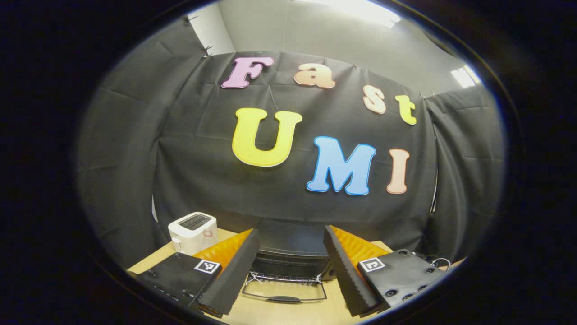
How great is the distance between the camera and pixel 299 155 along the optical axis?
0.719 m

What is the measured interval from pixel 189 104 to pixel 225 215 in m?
0.820

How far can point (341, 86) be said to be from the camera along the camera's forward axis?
74.0cm

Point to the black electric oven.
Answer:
[288, 245]

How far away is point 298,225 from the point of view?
588 mm

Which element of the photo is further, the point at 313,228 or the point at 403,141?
the point at 403,141

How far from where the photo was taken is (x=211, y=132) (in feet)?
2.306

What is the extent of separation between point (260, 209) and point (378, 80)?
1.306 meters

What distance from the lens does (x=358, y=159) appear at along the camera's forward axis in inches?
28.21

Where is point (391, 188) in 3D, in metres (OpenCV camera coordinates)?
(0.629, 0.158, 0.713)

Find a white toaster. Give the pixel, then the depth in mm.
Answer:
(193,231), 395 mm

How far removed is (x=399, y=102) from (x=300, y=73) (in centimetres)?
77.8

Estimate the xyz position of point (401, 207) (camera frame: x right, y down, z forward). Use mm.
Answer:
(761, 322, 712)

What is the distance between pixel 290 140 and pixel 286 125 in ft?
0.301

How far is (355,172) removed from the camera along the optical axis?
715mm

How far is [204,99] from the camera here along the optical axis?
0.712 m

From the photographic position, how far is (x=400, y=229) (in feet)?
2.317

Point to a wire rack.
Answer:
(284, 276)

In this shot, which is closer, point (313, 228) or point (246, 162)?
point (313, 228)
